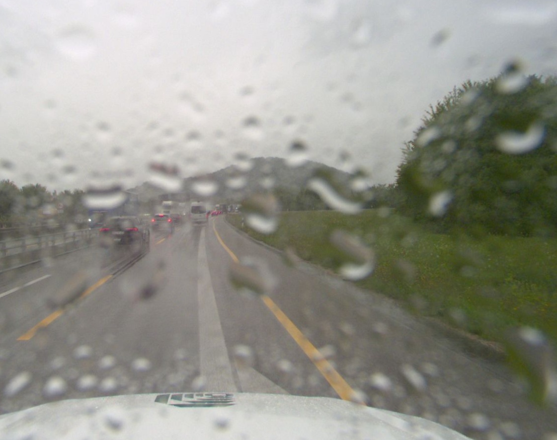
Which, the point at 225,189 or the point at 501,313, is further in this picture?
the point at 225,189

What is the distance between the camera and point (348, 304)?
27.0ft

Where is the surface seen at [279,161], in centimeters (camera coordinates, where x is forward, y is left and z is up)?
(4778, 25, 563)

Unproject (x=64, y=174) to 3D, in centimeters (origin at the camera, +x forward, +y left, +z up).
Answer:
(4454, 2126, 444)

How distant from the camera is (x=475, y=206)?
95.6 feet

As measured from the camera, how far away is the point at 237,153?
4776cm

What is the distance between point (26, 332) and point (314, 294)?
16.2 ft

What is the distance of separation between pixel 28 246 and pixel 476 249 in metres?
17.5

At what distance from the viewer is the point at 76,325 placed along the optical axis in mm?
6278

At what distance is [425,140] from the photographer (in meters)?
52.0

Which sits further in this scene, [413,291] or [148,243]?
[148,243]

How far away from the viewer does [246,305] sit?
7.74 metres

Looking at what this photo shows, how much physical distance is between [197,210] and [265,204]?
673 centimetres

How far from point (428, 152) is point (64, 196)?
33.3 metres

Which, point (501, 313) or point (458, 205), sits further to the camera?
point (458, 205)

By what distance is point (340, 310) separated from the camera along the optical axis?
756 cm

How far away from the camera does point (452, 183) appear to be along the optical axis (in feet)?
105

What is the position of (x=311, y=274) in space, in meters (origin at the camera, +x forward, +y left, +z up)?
(11.66, -0.66, -1.27)

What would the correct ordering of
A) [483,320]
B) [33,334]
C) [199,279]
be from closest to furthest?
[33,334], [483,320], [199,279]

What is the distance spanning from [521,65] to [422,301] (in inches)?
153

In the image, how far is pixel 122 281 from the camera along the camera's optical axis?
18.1m

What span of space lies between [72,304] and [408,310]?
546 cm

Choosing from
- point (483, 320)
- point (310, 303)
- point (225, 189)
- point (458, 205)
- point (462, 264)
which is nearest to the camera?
point (483, 320)
